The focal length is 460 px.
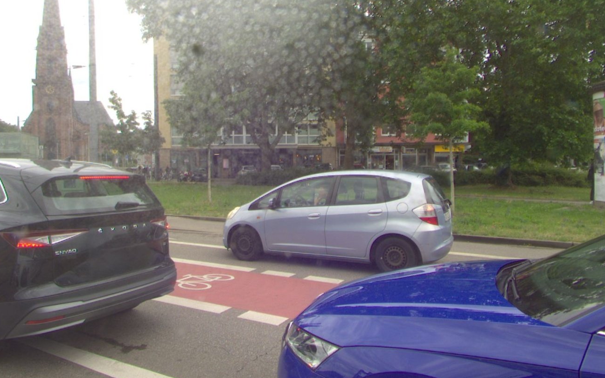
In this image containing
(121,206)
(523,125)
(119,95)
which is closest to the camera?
(121,206)

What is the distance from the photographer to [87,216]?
11.1ft

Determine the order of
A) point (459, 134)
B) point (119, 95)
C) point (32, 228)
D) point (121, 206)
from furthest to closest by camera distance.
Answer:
point (119, 95)
point (459, 134)
point (121, 206)
point (32, 228)

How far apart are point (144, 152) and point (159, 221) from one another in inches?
1336

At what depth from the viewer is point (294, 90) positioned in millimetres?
29686

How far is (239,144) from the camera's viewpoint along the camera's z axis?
1933 inches

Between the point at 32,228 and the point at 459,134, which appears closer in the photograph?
the point at 32,228

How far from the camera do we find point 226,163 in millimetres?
50230

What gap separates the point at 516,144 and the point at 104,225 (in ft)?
87.9

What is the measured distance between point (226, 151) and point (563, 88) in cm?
3292

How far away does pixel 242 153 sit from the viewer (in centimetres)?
5060

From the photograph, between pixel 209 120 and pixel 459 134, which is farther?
pixel 209 120

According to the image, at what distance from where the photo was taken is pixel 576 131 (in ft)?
78.7

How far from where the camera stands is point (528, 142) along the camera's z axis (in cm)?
2675

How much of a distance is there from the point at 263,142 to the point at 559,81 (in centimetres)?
2011

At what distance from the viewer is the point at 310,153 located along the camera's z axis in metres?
51.6

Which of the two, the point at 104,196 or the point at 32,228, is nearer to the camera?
the point at 32,228

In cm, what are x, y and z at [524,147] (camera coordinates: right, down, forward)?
(1179, -220, 2615)

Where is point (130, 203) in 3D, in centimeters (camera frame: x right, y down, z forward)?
(-149, 12, 385)

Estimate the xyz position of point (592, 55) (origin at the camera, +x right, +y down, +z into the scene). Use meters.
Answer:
(11.95, -5.37, 20.35)

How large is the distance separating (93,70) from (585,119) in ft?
80.5

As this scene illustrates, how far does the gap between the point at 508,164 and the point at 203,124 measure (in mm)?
16558

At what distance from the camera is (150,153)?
36.3 m
